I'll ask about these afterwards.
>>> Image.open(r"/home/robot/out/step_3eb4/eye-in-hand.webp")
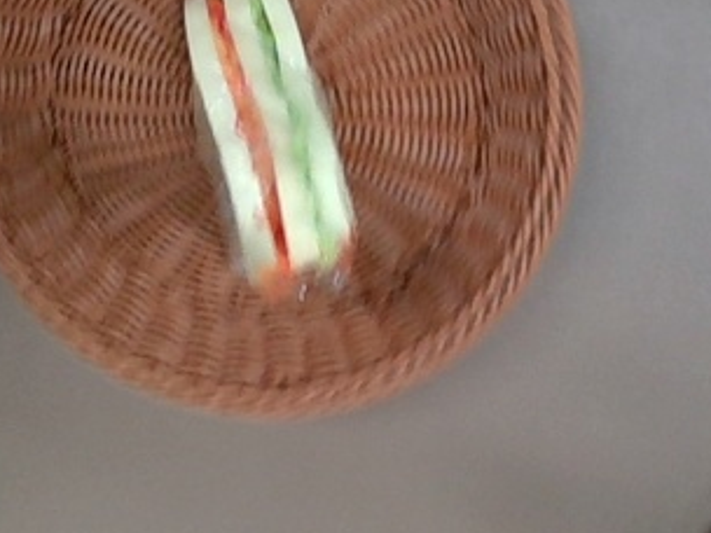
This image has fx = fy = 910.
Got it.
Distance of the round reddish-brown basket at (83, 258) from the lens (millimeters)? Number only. 459
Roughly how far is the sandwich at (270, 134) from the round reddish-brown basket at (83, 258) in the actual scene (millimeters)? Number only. 144
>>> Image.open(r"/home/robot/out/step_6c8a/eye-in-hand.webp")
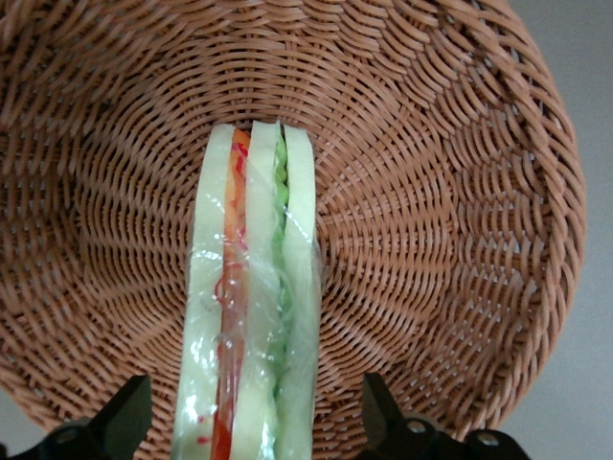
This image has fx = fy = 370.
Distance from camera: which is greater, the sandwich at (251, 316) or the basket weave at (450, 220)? basket weave
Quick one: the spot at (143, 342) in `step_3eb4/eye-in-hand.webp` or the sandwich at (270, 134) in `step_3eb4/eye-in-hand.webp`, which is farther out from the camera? spot at (143, 342) in `step_3eb4/eye-in-hand.webp`
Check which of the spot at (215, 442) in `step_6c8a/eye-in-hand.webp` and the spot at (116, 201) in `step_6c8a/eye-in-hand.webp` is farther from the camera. spot at (116, 201) in `step_6c8a/eye-in-hand.webp`
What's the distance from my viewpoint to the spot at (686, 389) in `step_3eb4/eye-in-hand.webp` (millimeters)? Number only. 514
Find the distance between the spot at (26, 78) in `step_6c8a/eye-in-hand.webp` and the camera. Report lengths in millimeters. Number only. 161
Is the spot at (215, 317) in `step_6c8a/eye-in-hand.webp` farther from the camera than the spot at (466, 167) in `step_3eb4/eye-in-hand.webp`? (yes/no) No
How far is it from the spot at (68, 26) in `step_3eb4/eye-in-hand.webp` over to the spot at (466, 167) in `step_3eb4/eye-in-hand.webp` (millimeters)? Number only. 211
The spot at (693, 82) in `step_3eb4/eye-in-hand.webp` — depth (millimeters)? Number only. 464
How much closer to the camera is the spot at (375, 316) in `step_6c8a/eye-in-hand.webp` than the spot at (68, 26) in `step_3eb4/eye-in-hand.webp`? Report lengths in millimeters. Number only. 218
